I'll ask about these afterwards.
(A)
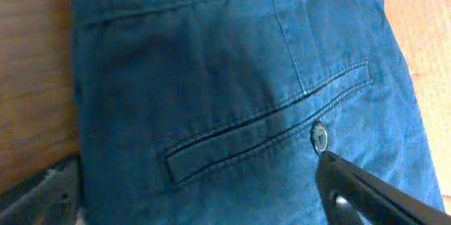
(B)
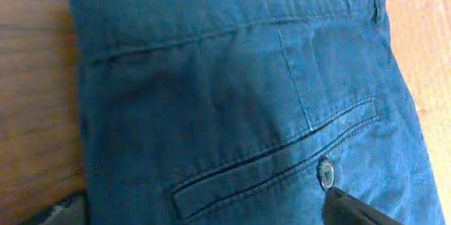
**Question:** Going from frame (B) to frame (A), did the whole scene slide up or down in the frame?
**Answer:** Up.

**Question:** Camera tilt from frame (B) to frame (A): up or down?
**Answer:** Down.

